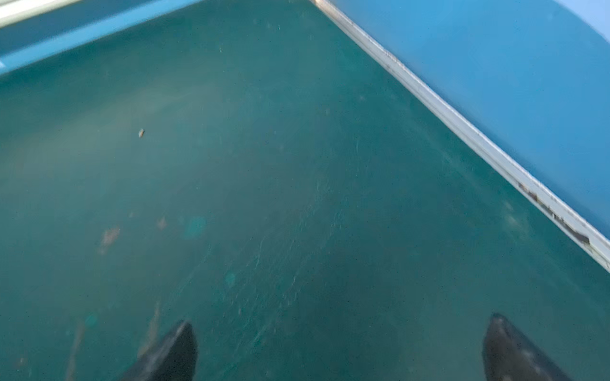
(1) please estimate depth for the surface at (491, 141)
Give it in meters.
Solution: The camera is 0.31 meters from the surface at (491, 141).
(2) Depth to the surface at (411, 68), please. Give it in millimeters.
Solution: It's about 370 millimeters away.
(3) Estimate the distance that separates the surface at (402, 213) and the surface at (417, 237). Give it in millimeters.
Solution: About 21 millimeters apart.
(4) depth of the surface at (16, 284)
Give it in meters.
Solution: 0.27 meters from the camera.
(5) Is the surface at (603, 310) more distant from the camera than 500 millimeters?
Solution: no
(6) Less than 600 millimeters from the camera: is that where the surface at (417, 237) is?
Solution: yes
